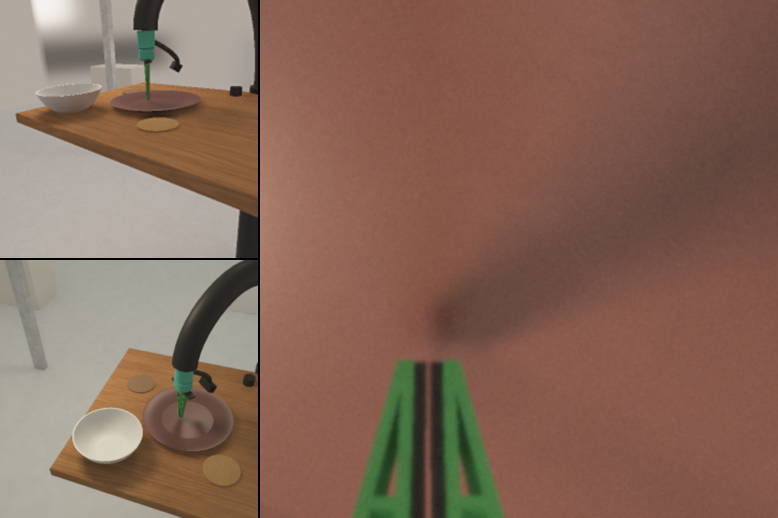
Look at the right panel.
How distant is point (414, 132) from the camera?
0.300ft

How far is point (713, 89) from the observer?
93mm

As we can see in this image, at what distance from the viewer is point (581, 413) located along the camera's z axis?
4.95 inches

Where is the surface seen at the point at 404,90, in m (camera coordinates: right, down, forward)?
(-0.016, -0.024, 0.088)

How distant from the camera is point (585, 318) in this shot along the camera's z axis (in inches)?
4.46

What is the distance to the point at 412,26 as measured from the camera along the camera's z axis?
83 mm

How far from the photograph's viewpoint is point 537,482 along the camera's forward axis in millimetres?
135

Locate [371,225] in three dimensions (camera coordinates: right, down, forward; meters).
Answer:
(-0.023, -0.005, 0.099)

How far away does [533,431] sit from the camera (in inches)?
5.00

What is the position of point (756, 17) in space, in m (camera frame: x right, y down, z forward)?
(0.031, -0.032, 0.089)

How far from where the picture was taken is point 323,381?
115 mm

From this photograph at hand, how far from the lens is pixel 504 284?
4.23 inches
